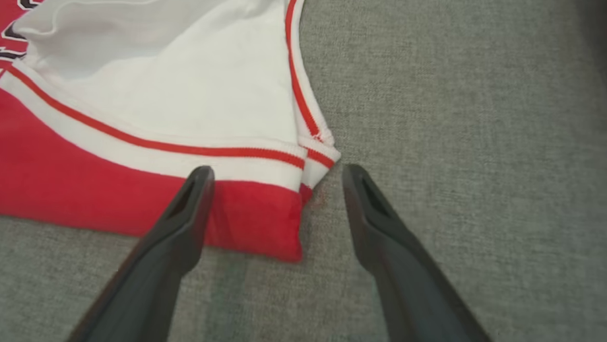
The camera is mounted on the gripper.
deeper of the spot at pixel (x=567, y=31) and the spot at pixel (x=9, y=316): the spot at pixel (x=567, y=31)
deeper of the spot at pixel (x=548, y=323) and the spot at pixel (x=344, y=1): the spot at pixel (x=344, y=1)
the spot at pixel (x=235, y=266) camera depth: 0.116m
Distance (the spot at pixel (x=567, y=31), the spot at pixel (x=191, y=324)): 0.202m
